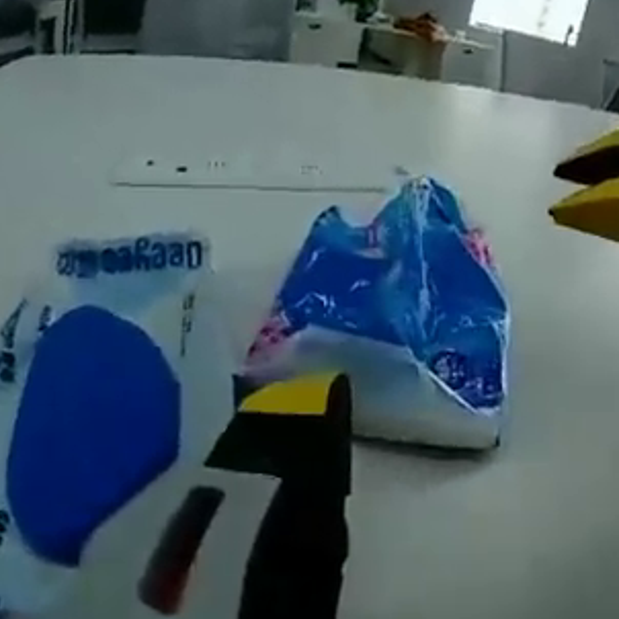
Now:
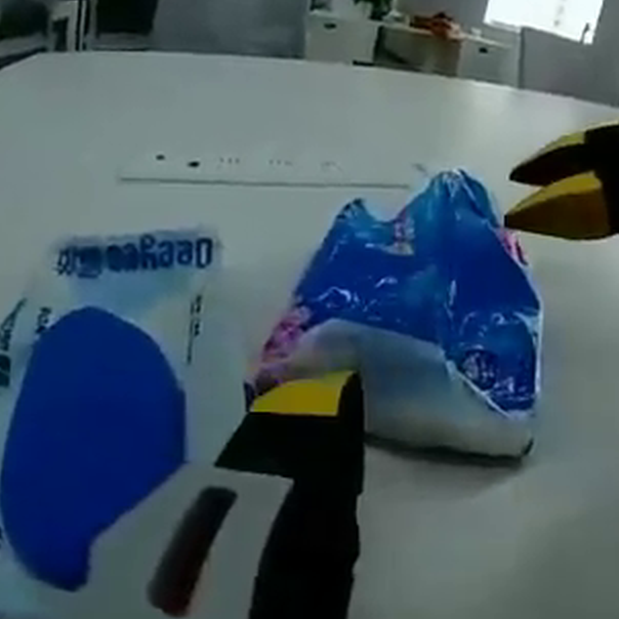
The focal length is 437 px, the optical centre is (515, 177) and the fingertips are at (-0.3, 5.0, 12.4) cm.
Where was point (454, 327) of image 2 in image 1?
[425, 330]
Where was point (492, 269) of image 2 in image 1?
[461, 274]
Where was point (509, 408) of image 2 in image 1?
[478, 406]
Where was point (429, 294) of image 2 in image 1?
[399, 298]
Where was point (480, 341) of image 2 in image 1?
[450, 343]
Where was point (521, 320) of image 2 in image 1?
[489, 323]
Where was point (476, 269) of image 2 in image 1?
[445, 274]
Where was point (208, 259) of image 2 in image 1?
[198, 261]
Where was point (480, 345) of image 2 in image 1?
[451, 347]
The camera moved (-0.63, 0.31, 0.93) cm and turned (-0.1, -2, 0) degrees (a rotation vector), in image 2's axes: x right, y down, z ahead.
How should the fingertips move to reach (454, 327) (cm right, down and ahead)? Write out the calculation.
Same point in image 1: (425, 330)
Lens distortion: too large to triangulate
Estimated depth ~ 14.3 cm
Right of the camera ~ -2.1 cm
Down from the camera ~ 5.2 cm
Offset = (right, down, depth) - fingertips = (-2.1, 5.2, 14.3) - (-0.3, 5.0, 12.4) = (-1.8, 0.2, 1.9) cm
Is that point where the fingertips would close? no
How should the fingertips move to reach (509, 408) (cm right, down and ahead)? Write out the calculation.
Same point in image 1: (478, 406)
Lens distortion: too large to triangulate
Estimated depth ~ 12.9 cm
Right of the camera ~ -0.2 cm
Down from the camera ~ 7.6 cm
Offset = (right, down, depth) - fingertips = (-0.2, 7.6, 12.9) - (-0.3, 5.0, 12.4) = (0.1, 2.6, 0.5) cm
Is that point where the fingertips would close? no
